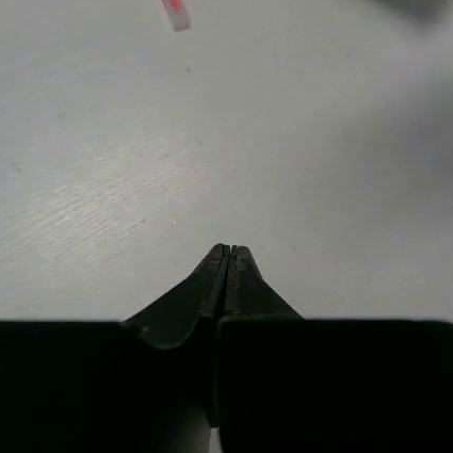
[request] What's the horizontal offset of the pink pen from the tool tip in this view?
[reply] My estimate is 1.7 inches left.
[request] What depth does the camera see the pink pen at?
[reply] Somewhere near 11.7 inches.
